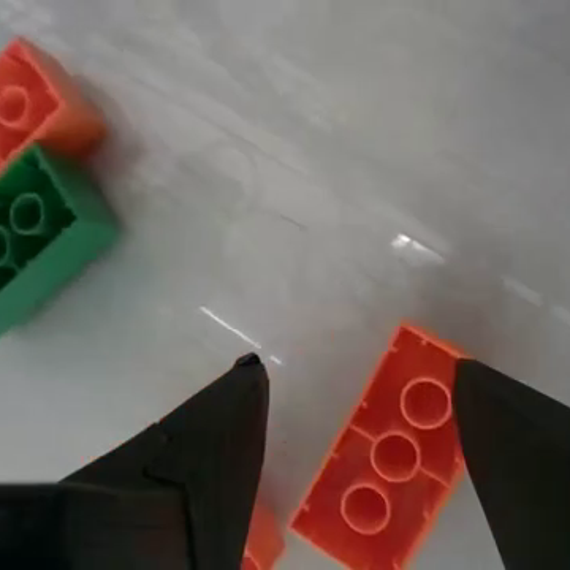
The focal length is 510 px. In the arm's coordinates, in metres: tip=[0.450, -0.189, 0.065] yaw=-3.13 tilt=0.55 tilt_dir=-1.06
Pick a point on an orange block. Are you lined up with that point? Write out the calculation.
Orange block: at (387, 453)
Going straight down, the gripper lands at: (381, 375)
Error right in the image ≈ 0.001 m
Error up in the image ≈ -0.019 m
Image right, in the arm's axes = (cos(yaw), sin(yaw)) = (cos(-3.13), sin(-3.13)) = (-1.000, -0.012)
Image up, in the arm's axes = (-sin(yaw), cos(yaw)) = (0.012, -1.000)
Move = error right × image right + error up × image up = 0.001 × (-1.000, -0.012) + (-0.019) × (0.012, -1.000) = (-0.001, 0.019) m
New position = tip + move = (0.450, -0.189) + (-0.001, 0.019) = (0.449, -0.170) m
Distance to move = √((-0.001)² + 0.019²) = 0.019 m
Lined up (within 0.02 m)? 0.019 < 0.02, so yes
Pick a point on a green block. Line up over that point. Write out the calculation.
Green block: at (7, 246)
Going straight down, the gripper lands at: (381, 375)
Error right in the image ≈ -0.121 m
Error up in the image ≈ 0.041 m
Image right, in the arm's axes = (cos(yaw), sin(yaw)) = (cos(-3.13), sin(-3.13)) = (-1.000, -0.012)
Image up, in the arm's axes = (-sin(yaw), cos(yaw)) = (0.012, -1.000)
Move = error right × image right + error up × image up = -0.121 × (-1.000, -0.012) + 0.041 × (0.012, -1.000) = (0.121, -0.040) m
New position = tip + move = (0.450, -0.189) + (0.121, -0.040) = (0.571, -0.229) m
Distance to move = √(0.121² + (-0.040)²) = 0.127 m
Already lined up (within 0.02 m)? 0.127 ≥ 0.02, so no
